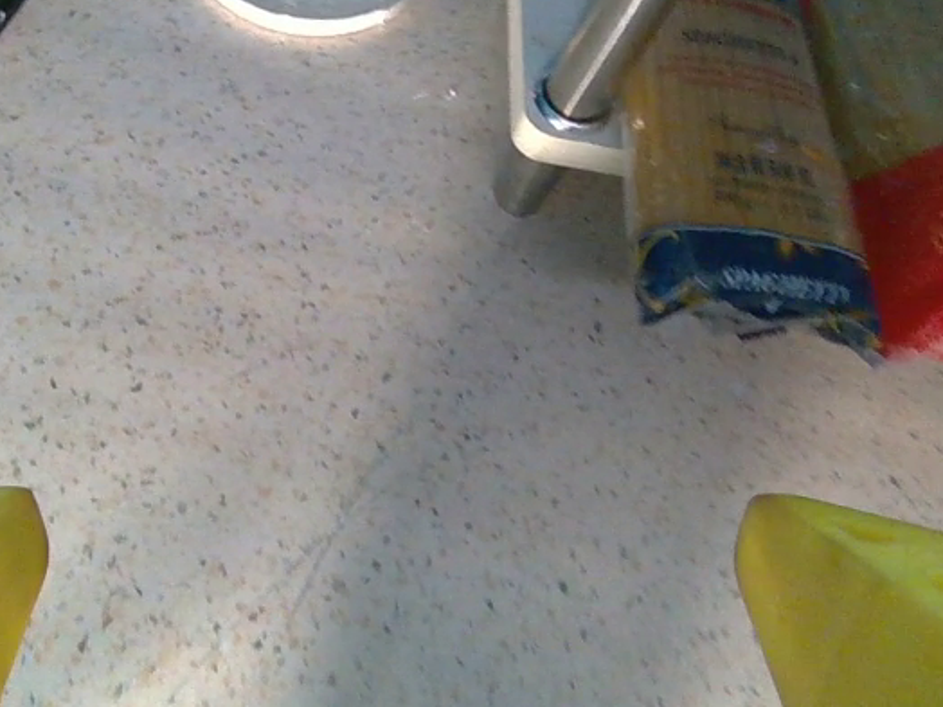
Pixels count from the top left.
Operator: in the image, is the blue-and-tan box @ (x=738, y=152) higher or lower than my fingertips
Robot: The blue-and-tan box @ (x=738, y=152) is higher in the image.
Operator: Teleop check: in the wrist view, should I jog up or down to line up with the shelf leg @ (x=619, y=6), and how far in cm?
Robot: Go 4.9 centimeters up.
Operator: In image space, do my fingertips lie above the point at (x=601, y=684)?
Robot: Yes.
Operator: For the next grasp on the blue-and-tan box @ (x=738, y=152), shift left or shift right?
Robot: I'd say right.
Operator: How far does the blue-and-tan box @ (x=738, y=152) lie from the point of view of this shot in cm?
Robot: Approximately 22.9 centimeters.
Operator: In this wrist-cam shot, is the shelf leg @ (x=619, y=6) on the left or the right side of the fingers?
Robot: Looks like right.
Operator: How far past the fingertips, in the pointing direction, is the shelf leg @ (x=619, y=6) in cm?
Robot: 16.4 centimeters more.
